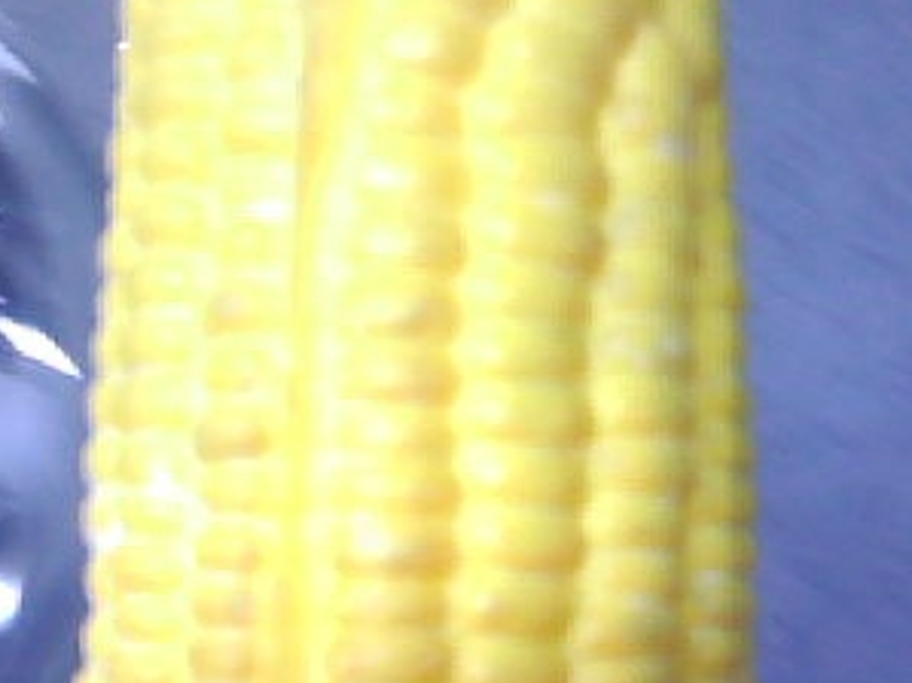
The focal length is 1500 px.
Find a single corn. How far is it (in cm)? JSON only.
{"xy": [410, 629], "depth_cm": 8.4}
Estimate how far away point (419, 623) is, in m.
0.084
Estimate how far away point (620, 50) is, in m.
0.093
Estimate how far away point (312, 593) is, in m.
0.085
